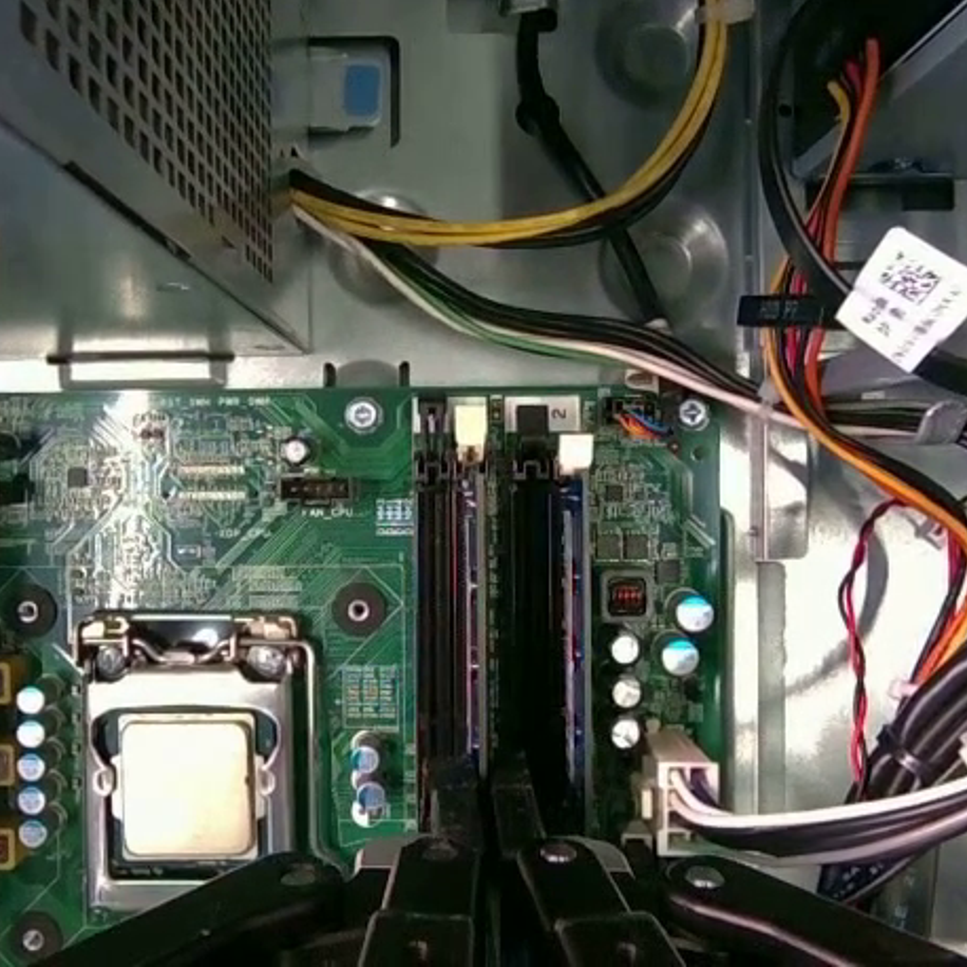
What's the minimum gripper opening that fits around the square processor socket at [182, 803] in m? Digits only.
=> 0.030
